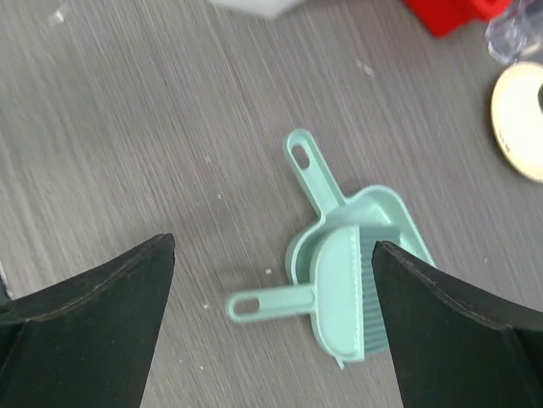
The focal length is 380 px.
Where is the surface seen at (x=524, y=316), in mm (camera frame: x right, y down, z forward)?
(50, 22, 72)

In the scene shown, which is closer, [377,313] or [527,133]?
[377,313]

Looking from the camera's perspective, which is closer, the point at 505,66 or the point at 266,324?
the point at 266,324

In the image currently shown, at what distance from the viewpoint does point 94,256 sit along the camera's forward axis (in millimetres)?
298

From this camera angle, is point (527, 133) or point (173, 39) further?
point (527, 133)

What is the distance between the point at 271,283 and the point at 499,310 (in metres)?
0.273

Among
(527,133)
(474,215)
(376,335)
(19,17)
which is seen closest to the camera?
(19,17)

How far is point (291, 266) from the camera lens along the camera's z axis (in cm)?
33.7

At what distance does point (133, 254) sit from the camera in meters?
0.119

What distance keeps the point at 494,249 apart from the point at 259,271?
280 mm

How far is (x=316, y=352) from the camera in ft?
1.131

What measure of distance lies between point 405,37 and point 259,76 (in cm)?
18.8

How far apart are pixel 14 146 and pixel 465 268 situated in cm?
44.3

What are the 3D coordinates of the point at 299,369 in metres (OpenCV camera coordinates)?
(0.025, 0.149, 0.338)

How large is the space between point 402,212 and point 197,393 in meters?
0.246

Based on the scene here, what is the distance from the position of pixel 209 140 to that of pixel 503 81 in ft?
1.194

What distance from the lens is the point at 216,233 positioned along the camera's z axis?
1.084 ft

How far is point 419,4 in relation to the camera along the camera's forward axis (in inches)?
16.26

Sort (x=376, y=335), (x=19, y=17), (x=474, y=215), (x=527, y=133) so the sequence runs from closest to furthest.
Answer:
(x=19, y=17), (x=376, y=335), (x=474, y=215), (x=527, y=133)

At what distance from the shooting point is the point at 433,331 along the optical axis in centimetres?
9.1

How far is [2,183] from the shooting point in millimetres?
284

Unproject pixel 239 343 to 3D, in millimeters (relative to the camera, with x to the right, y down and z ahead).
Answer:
(-27, 119, 324)

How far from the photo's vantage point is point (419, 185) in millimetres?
404
